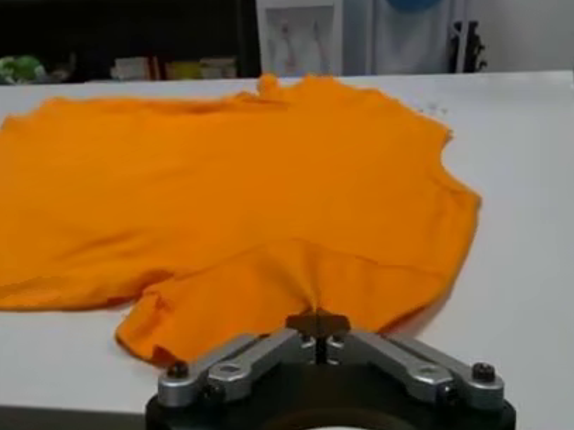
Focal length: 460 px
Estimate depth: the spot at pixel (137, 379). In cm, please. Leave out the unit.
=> 24.3
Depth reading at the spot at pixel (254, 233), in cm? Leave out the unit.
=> 35.1
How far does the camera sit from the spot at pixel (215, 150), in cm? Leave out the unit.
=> 49.2
